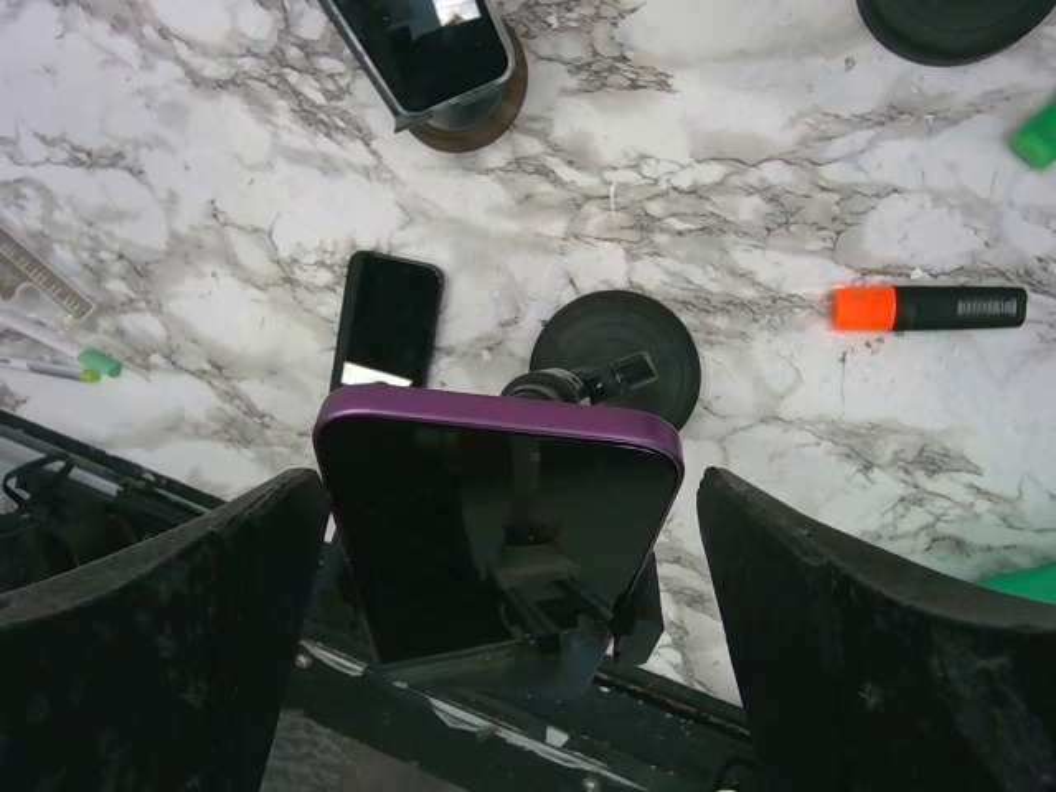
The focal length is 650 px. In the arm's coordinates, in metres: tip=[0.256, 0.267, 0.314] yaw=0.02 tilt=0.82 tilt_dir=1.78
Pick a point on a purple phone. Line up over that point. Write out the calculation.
Purple phone: at (500, 520)
Spot straight below the gripper: (507, 485)
Gap right in the picture ~ 0.002 m
Gap up in the picture ~ -0.005 m
Picture right, in the arm's axes = (cos(yaw), sin(yaw)) = (cos(0.02), sin(0.02)) = (1.000, 0.020)
Picture up, in the arm's axes = (-sin(yaw), cos(yaw)) = (-0.020, 1.000)
Move = gap right * picture right + gap up * picture up = 0.002 * (1.000, 0.020) + (-0.005) * (-0.020, 1.000) = (0.002, -0.005) m
Target = tip + move = (0.256, 0.267) + (0.002, -0.005) = (0.258, 0.262) m
Length of the move = sqrt(0.002**2 + (-0.005)**2) = 0.005 m
Already lined up (within 0.02 m)? 0.005 < 0.02, so yes
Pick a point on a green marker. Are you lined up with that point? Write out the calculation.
Green marker: at (1025, 139)
Spot straight below the gripper: (507, 485)
Gap right in the picture ~ 0.237 m
Gap up in the picture ~ 0.148 m
Picture right, in the arm's axes = (cos(yaw), sin(yaw)) = (cos(0.02), sin(0.02)) = (1.000, 0.020)
Picture up, in the arm's axes = (-sin(yaw), cos(yaw)) = (-0.020, 1.000)
Move = gap right * picture right + gap up * picture up = 0.237 * (1.000, 0.020) + 0.148 * (-0.020, 1.000) = (0.234, 0.153) m
Target = tip + move = (0.256, 0.267) + (0.234, 0.153) = (0.490, 0.420) m
Length of the move = sqrt(0.234**2 + 0.153**2) = 0.280 m
Lined up (within 0.02 m)? 0.280 >= 0.02, so no
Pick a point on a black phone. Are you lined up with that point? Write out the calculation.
Black phone: at (390, 312)
Spot straight below the gripper: (507, 485)
Gap right in the picture ~ -0.153 m
Gap up in the picture ~ 0.061 m
Picture right, in the arm's axes = (cos(yaw), sin(yaw)) = (cos(0.02), sin(0.02)) = (1.000, 0.020)
Picture up, in the arm's axes = (-sin(yaw), cos(yaw)) = (-0.020, 1.000)
Move = gap right * picture right + gap up * picture up = -0.153 * (1.000, 0.020) + 0.061 * (-0.020, 1.000) = (-0.154, 0.058) m
Target = tip + move = (0.256, 0.267) + (-0.154, 0.058) = (0.102, 0.325) m
Length of the move = sqrt((-0.154)**2 + 0.058**2) = 0.165 m
Lined up (within 0.02 m)? 0.165 >= 0.02, so no
